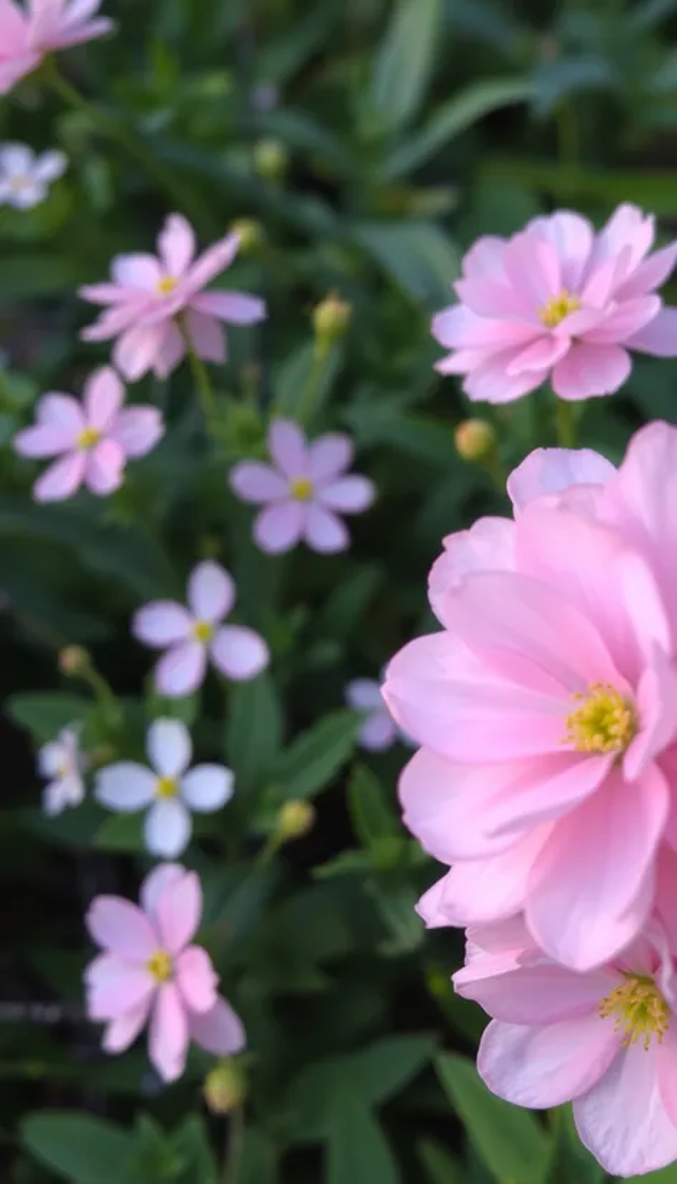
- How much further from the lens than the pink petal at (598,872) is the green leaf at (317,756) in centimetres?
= 14.6
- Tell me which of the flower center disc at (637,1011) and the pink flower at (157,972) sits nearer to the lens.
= flower center disc
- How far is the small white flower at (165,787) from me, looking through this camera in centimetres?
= 40.2
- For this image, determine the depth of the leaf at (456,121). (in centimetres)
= 51.9
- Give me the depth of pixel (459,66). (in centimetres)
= 62.2
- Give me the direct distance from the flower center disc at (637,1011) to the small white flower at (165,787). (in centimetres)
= 14.3
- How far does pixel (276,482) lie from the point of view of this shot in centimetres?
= 42.4
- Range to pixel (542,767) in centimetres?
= 27.7
